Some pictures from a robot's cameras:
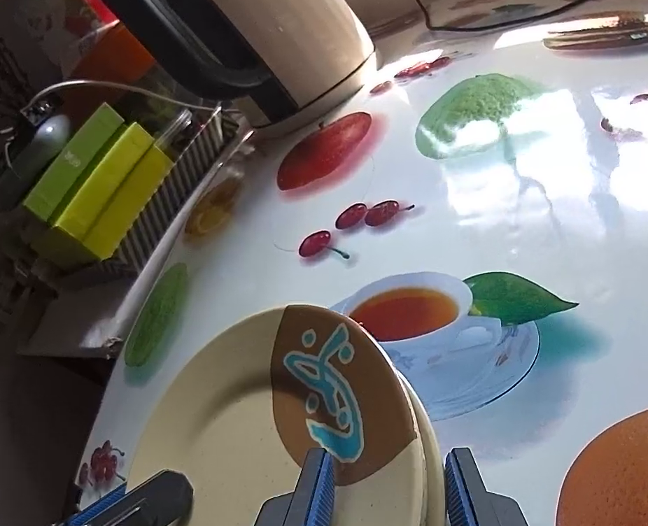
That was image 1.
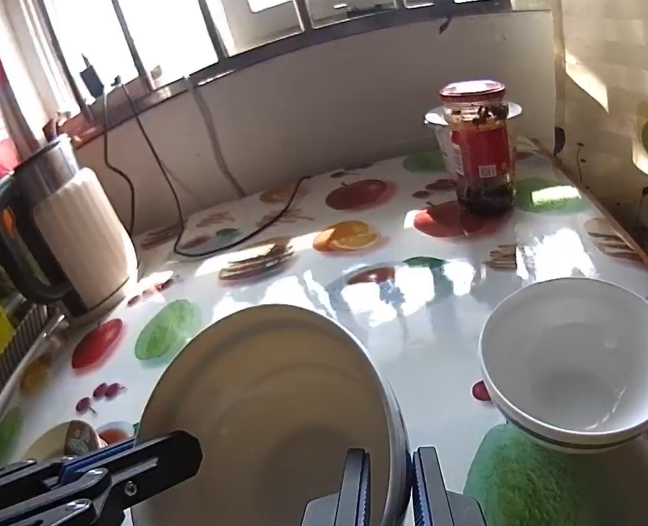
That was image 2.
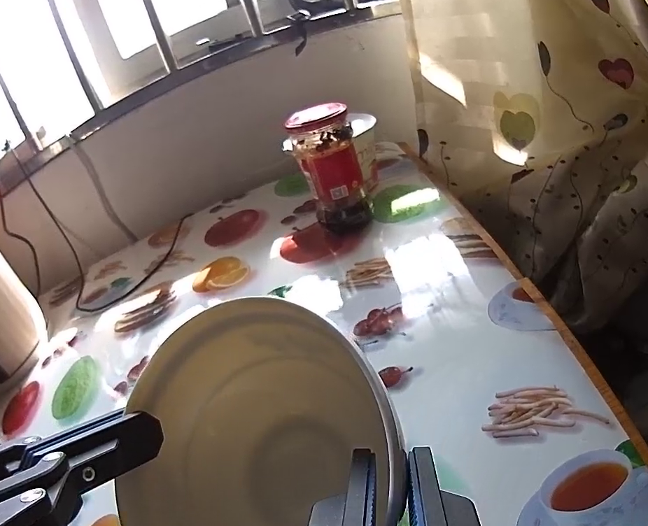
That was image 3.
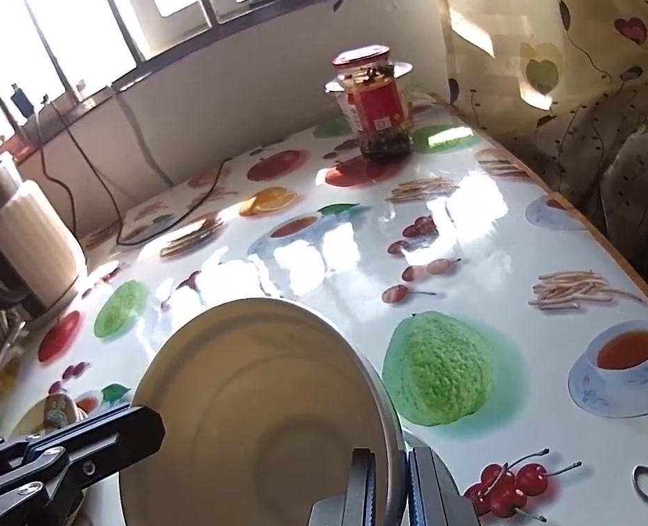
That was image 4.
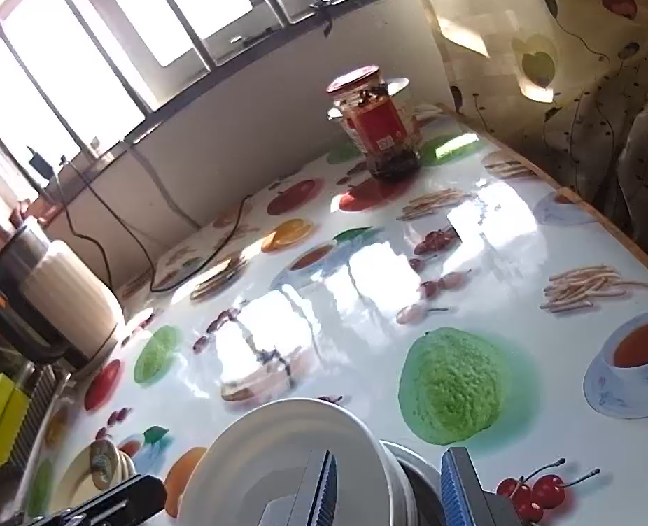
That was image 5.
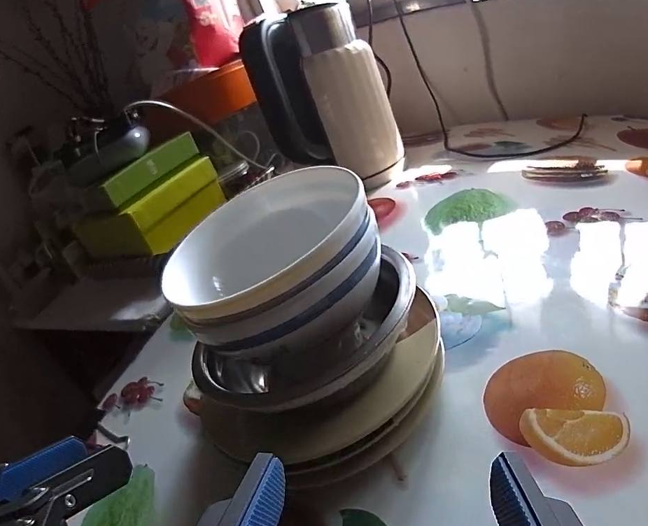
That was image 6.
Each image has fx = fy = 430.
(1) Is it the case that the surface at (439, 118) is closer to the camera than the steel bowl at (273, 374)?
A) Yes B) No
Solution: B
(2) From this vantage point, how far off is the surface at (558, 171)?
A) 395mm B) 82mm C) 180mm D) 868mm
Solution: A
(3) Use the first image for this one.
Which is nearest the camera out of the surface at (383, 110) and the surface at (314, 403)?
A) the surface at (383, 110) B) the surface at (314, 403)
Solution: B
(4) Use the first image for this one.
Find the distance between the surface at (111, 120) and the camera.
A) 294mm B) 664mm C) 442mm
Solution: C
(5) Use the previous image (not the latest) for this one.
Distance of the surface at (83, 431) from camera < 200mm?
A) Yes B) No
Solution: B
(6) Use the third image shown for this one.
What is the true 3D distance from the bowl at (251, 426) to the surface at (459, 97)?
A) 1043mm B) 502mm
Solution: B
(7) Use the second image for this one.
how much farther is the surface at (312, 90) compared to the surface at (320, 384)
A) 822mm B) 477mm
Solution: B
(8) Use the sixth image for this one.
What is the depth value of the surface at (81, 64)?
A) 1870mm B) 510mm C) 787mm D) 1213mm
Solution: C
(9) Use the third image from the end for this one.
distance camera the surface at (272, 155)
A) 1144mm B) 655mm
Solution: B
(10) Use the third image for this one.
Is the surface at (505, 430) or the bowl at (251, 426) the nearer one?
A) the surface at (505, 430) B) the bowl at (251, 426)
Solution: B
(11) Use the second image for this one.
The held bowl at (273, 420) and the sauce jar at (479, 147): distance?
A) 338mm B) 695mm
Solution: A
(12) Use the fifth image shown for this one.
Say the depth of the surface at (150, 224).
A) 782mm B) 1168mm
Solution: A
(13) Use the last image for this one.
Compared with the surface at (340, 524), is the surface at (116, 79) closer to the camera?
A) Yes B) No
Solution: B
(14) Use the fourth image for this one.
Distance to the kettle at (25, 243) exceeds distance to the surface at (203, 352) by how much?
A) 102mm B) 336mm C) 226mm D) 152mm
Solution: B
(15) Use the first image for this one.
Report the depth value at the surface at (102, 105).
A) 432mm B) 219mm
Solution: A
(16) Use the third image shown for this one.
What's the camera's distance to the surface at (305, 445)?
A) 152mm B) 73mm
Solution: A
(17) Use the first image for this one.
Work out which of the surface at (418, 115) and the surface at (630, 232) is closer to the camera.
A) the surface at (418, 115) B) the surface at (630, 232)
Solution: B
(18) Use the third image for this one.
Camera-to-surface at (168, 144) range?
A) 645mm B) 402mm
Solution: A
